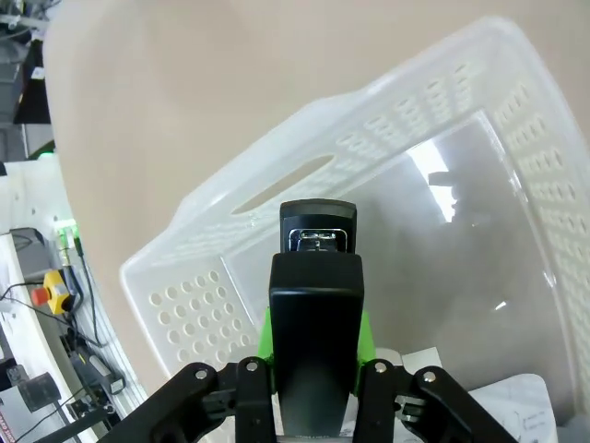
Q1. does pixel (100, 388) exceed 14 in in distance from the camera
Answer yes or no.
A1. yes

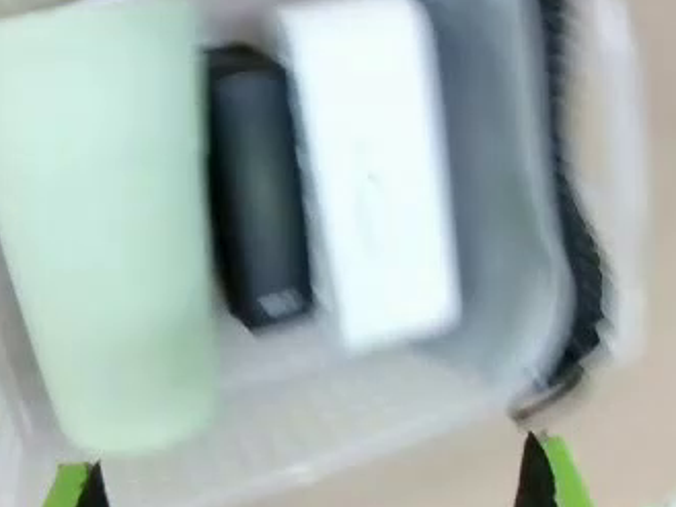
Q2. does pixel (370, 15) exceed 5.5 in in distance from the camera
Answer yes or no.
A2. yes

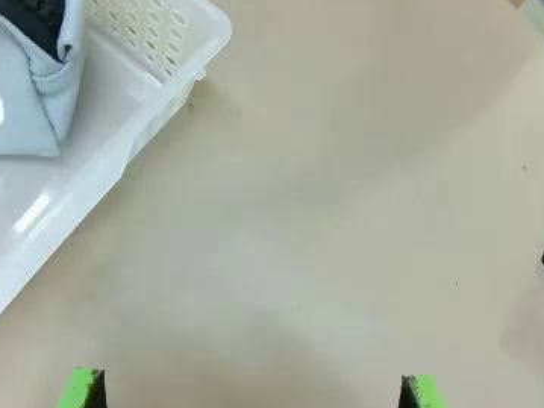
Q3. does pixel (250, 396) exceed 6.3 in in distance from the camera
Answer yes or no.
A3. yes

